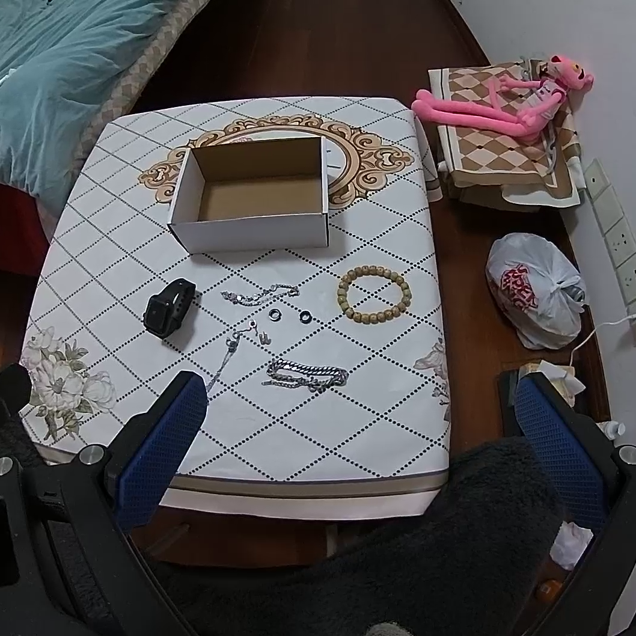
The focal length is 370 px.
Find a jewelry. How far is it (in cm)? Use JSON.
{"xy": [354, 274], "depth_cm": 43.2}
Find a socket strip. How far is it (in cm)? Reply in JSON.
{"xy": [621, 244], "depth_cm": 69.1}
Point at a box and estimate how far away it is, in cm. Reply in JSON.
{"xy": [250, 195], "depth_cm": 48.1}
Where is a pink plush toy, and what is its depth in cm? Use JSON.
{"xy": [564, 76], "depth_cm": 72.6}
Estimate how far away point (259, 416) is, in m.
0.358
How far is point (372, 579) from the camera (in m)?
0.261
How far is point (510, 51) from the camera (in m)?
1.112
